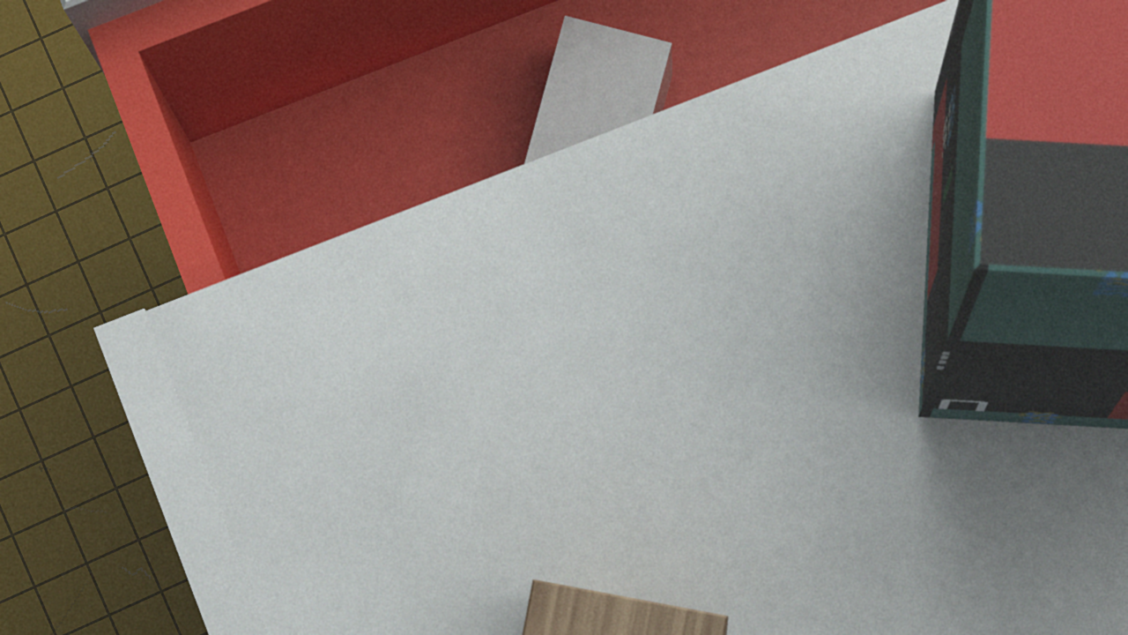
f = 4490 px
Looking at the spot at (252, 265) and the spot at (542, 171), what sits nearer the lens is the spot at (542, 171).
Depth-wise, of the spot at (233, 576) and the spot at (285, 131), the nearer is the spot at (233, 576).
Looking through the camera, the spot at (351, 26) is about 959 millimetres away.
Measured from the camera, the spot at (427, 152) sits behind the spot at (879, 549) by 148 millimetres.
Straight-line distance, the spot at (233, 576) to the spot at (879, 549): 123 millimetres.
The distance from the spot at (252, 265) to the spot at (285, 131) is 31 millimetres.
